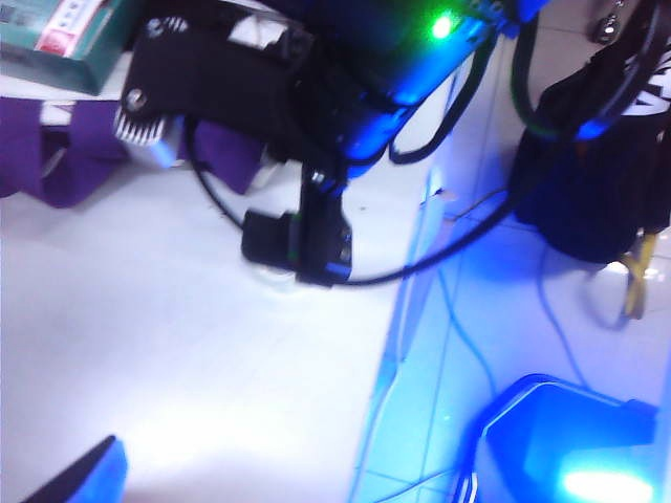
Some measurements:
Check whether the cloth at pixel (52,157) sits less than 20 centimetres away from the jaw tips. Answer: no
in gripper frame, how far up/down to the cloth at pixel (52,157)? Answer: down by 3.1 centimetres
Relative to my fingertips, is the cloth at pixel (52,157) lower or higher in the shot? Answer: higher
